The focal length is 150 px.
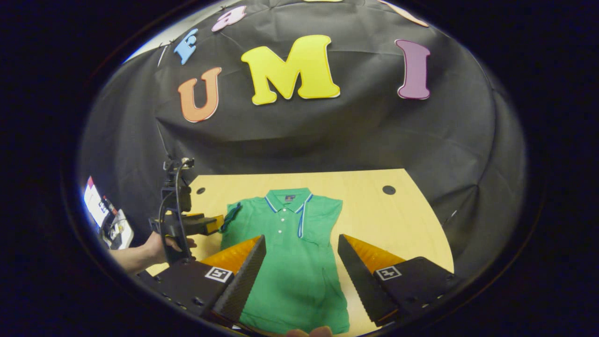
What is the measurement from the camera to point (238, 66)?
0.414 meters

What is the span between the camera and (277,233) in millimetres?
403

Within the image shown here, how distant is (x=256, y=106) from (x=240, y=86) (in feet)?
0.418

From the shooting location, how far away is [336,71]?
38.0 cm

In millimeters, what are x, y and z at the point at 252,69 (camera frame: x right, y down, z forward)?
(-185, -449, 418)

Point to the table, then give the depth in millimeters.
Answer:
(383, 220), 397 millimeters

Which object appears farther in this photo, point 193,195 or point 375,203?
point 193,195

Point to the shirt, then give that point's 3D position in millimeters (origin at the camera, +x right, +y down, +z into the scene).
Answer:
[290,248], at (-27, 234, 359)

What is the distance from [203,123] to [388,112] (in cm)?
81.2

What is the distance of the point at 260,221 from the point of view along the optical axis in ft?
1.446

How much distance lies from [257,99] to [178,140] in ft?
2.036

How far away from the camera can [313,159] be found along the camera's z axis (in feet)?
2.129

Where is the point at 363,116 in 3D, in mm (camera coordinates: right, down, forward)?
(231, -232, 475)

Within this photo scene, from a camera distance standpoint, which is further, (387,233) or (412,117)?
(412,117)

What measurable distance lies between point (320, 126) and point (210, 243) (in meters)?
0.610

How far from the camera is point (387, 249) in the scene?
0.310 metres

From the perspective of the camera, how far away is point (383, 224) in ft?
1.258

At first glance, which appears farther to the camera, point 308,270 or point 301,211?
point 301,211

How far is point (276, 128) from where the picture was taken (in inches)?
22.56
